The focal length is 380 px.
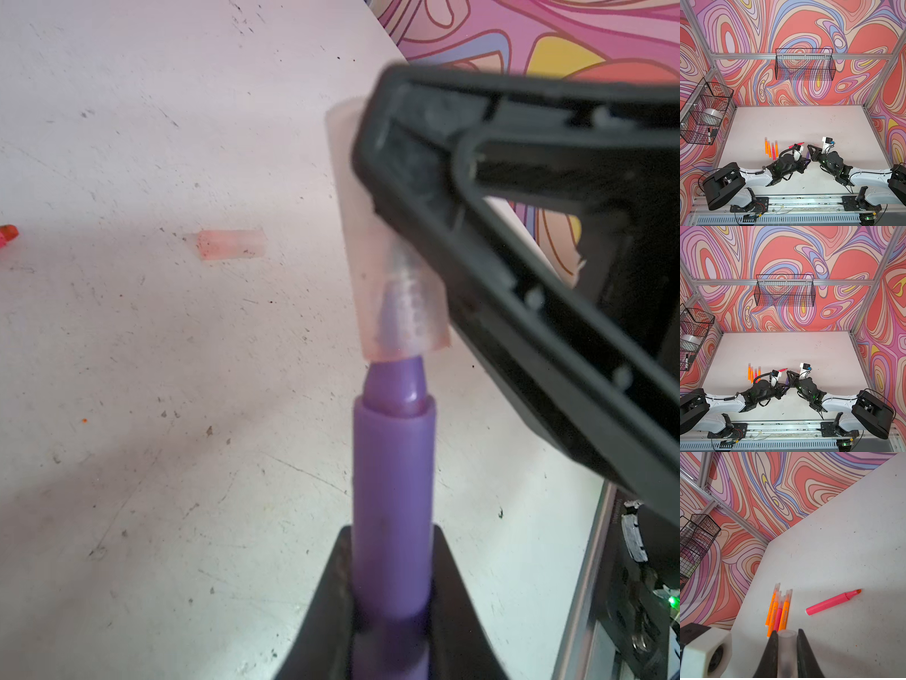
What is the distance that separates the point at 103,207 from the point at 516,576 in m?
0.314

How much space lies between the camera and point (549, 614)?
236 mm

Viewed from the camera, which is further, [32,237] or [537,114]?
[32,237]

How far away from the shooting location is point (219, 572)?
163 mm

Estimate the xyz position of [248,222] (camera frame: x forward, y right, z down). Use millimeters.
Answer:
(256, -57, -72)

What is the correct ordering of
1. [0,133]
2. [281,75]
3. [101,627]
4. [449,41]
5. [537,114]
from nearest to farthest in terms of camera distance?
1. [537,114]
2. [101,627]
3. [0,133]
4. [281,75]
5. [449,41]

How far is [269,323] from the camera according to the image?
229 mm

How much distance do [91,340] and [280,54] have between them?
0.327 meters

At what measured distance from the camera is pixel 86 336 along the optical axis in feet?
0.588

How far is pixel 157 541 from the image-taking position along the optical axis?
0.159 m

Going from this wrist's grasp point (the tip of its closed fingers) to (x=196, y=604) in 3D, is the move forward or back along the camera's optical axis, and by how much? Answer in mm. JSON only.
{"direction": "forward", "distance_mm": 61}

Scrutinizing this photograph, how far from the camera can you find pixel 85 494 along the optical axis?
0.508 feet

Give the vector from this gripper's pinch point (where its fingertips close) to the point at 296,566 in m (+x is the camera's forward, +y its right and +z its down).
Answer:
(0.083, -0.030, 0.046)

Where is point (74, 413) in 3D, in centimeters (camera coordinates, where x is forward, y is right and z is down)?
(16.5, -10.3, 2.7)

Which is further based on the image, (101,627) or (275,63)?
(275,63)

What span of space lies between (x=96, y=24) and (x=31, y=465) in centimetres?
26.5

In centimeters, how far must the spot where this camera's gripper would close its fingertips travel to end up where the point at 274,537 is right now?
9.9

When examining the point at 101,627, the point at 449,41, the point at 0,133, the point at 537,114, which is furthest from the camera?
the point at 449,41

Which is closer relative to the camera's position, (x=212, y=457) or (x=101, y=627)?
(x=101, y=627)

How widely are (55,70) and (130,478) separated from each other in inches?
8.66

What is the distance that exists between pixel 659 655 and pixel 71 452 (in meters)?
0.387

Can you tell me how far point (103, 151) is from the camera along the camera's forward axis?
22.6 centimetres

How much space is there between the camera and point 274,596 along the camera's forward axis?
6.62 inches

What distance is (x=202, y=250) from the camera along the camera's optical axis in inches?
8.83

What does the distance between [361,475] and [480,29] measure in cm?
69.3

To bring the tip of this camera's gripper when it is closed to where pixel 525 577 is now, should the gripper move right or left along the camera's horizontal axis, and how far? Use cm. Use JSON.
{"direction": "right", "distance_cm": 11.1}

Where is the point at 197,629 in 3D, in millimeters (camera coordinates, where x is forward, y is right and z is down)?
(152, -52, 101)
